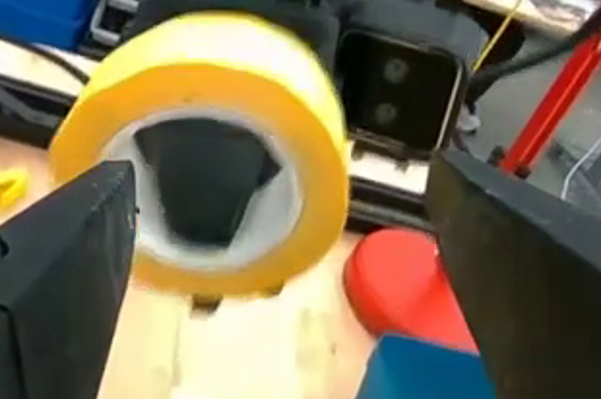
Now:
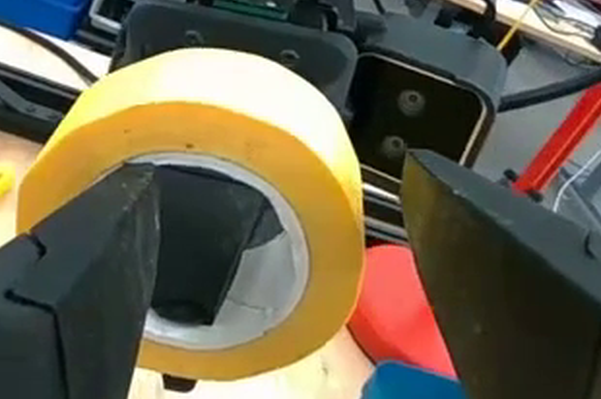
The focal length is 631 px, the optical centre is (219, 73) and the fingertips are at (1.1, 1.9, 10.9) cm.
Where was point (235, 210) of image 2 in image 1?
[237, 153]
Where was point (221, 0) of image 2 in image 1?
out of view
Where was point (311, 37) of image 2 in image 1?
[296, 15]
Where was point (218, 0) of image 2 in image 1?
out of view
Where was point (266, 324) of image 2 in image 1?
[269, 247]
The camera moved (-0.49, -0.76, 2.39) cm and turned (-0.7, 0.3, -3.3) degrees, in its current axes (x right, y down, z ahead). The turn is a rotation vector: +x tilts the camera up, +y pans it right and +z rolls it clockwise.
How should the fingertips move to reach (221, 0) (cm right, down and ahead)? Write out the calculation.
Match in image 1: out of view, so can't triangulate
Depth by eye ≈ 16.3 cm
Right of the camera = (x - centre x) × depth / focal length = (221 - 219) × 16.3 / 631 = 0.1 cm
Down from the camera = (y - centre y) × depth / focal length = (0 - 73) × 16.3 / 631 = -1.9 cm
Offset = (right, down, depth) - fingertips = (0.1, -1.9, 16.3) - (1.1, 1.9, 10.9) = (-1.0, -3.8, 5.4) cm
Between the fingers? no
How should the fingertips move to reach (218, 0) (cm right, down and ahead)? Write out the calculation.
Match in image 1: out of view, so can't triangulate
Depth by eye ≈ 16.4 cm
Right of the camera = (x - centre x) × depth / focal length = (218 - 219) × 16.4 / 631 = 0.0 cm
Down from the camera = (y - centre y) × depth / focal length = (0 - 73) × 16.4 / 631 = -1.9 cm
Offset = (right, down, depth) - fingertips = (0.0, -1.9, 16.4) - (1.1, 1.9, 10.9) = (-1.1, -3.8, 5.5) cm
Between the fingers? no
